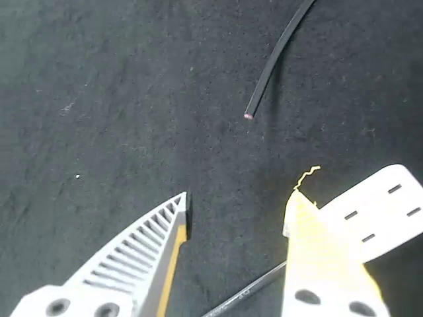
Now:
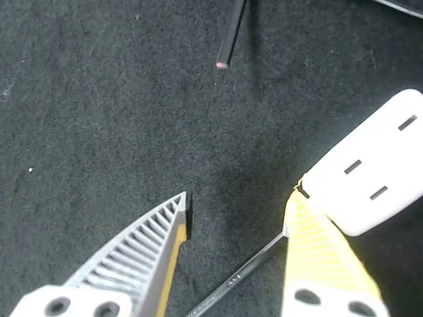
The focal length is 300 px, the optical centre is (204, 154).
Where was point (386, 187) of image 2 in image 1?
[374, 235]
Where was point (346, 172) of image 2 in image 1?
[345, 218]
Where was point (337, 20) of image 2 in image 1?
[350, 100]
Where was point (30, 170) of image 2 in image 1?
[77, 176]
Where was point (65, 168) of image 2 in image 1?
[108, 180]
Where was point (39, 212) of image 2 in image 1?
[79, 214]
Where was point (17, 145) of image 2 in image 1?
[69, 154]
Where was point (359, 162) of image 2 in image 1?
[356, 212]
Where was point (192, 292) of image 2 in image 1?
[205, 301]
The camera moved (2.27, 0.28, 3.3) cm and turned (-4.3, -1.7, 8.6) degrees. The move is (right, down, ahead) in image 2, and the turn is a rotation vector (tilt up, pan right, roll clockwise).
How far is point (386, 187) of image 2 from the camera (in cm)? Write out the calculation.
In image 1: (374, 235)
Lens distortion: small
Corrected for the turn = (374, 235) rotated by (4.3, 1.7, -8.6) degrees = (392, 186)
Shift in x = 392 - 386 = 6 px, too small to triangulate
Estimated depth ≈ 10.4 cm
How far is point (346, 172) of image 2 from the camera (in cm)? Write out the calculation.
In image 1: (345, 218)
Lens distortion: small
Corrected for the turn = (345, 218) rotated by (4.3, 1.7, -8.6) degrees = (361, 173)
Shift in x = 361 - 346 = 15 px
Pixels from centre = 361 - 204 = 157 px
Depth = (focal length · move right - pixels from centre · move ahead) / shift = (300 · 2.27 - 157 · 3.3) / 15 = (681 - 518.1) / 15 = 162.9 / 15 = 10.9 cm
